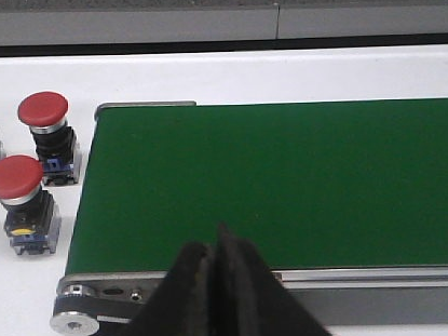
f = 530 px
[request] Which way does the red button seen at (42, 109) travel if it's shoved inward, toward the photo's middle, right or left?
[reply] right
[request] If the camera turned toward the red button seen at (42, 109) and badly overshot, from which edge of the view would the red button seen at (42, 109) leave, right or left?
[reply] right
